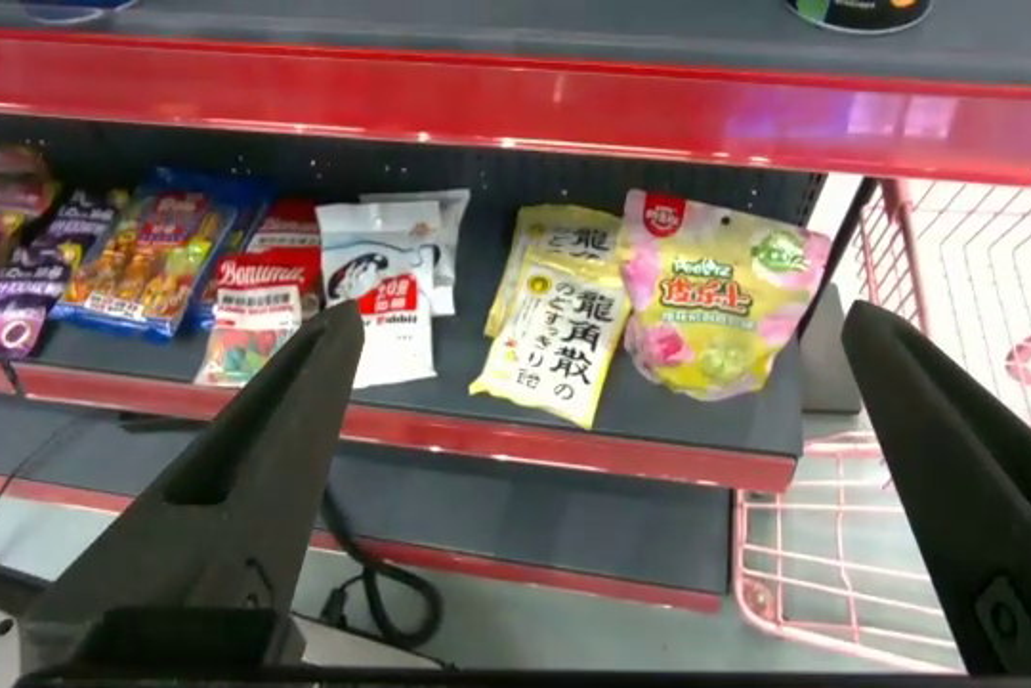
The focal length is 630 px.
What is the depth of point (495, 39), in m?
0.269
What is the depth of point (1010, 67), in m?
0.251
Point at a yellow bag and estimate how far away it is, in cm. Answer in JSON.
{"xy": [560, 333], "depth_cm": 68.0}
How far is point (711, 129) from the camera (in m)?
0.271
